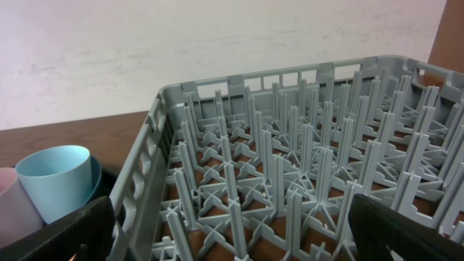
In the picture, would the light blue cup be moved right or left to get to the large grey plastic dishwasher rack at column 255, row 158? Answer: Right
does moving the large grey plastic dishwasher rack at column 255, row 158 to the light blue cup mean bringing it closer to the camera or farther from the camera? Answer: Closer
